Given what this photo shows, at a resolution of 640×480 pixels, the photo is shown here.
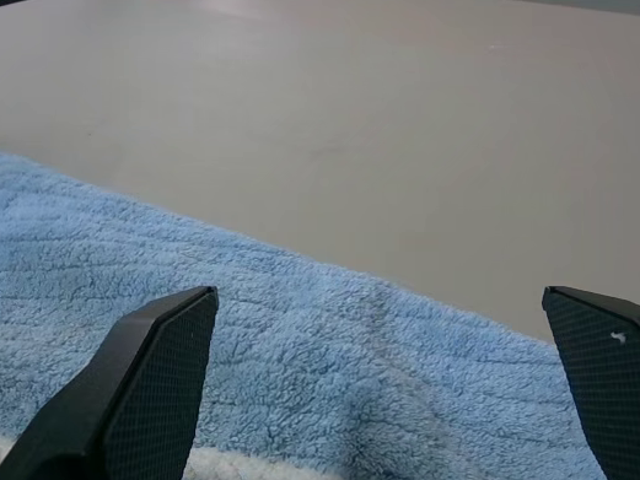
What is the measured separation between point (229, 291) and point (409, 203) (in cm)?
9.4

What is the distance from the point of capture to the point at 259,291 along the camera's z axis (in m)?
0.168

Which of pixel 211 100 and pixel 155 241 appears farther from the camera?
pixel 211 100

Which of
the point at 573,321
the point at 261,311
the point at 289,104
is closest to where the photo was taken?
the point at 573,321

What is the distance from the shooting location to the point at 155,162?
0.254 m

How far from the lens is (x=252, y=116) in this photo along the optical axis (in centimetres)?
29.8

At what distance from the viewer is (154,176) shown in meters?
0.242

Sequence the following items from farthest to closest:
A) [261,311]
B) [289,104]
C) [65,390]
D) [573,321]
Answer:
[289,104] → [261,311] → [573,321] → [65,390]

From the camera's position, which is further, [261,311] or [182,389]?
[261,311]

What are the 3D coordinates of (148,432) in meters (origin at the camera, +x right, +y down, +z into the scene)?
(-0.024, 0.027, 0.066)

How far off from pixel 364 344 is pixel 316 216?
0.077 metres

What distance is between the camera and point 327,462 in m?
0.121

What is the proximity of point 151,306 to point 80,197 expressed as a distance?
0.520 feet

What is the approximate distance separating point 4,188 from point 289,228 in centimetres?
13.9

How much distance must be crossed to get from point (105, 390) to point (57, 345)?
10.6 centimetres

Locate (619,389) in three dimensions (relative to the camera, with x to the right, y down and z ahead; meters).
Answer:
(0.048, 0.024, 0.075)

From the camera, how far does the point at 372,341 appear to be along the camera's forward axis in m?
0.148

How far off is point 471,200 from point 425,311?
8.0cm

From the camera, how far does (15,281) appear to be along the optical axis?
6.82 inches

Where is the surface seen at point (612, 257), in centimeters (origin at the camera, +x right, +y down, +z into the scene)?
(11.3, 0.7, 18.4)

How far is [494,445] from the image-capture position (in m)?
0.122

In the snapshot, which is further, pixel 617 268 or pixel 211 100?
pixel 211 100

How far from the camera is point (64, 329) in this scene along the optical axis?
156mm
